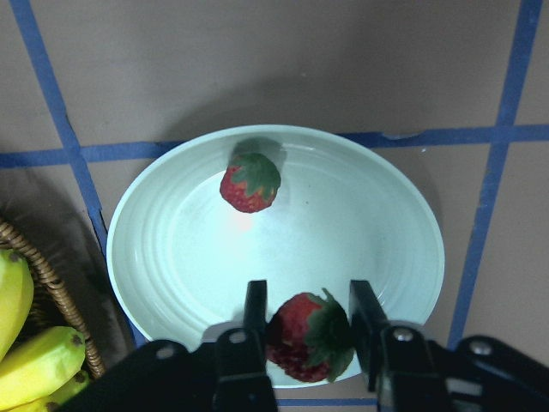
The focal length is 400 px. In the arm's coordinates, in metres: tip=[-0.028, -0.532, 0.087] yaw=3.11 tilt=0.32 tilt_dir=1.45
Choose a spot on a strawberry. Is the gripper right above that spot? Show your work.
Strawberry: at (310, 341)
Going straight down, the gripper lands at: (310, 302)
Offset right in the image ≈ 0.000 m
Offset up in the image ≈ 0.005 m (as if seen from straight overhead; perspective puts the point's pixel below the landing spot)
Image right, in the arm's axes = (cos(yaw), sin(yaw)) = (cos(3.11), sin(3.11)) = (-1.000, 0.032)
Image up, in the arm's axes = (-sin(yaw), cos(yaw)) = (-0.032, -1.000)
Move = offset right × image right + offset up × image up = 0.000 × (-1.000, 0.032) + 0.005 × (-0.032, -1.000) = (0.000, -0.005) m
Target = tip + move = (-0.028, -0.532) + (0.000, -0.005) = (-0.028, -0.537) m
Distance to move = √(0.000² + (-0.005)²) = 0.005 m
Lined up (within 0.02 m)? 0.005 < 0.02, so yes
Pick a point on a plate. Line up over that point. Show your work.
Plate: at (346, 219)
Going straight down, the gripper lands at: (310, 302)
Offset right in the image ≈ 0.022 m
Offset up in the image ≈ -0.012 m (as if seen from straight overhead; perspective puts the point's pixel above the landing spot)
Image right, in the arm's axes = (cos(yaw), sin(yaw)) = (cos(3.11), sin(3.11)) = (-1.000, 0.032)
Image up, in the arm's axes = (-sin(yaw), cos(yaw)) = (-0.032, -1.000)
Move = offset right × image right + offset up × image up = 0.022 × (-1.000, 0.032) + (-0.012) × (-0.032, -1.000) = (-0.022, 0.013) m
Target = tip + move = (-0.028, -0.532) + (-0.022, 0.013) = (-0.050, -0.519) m
Distance to move = √((-0.022)² + 0.013²) = 0.026 m
Already lined up (within 0.02 m)? 0.026 ≥ 0.02, so no
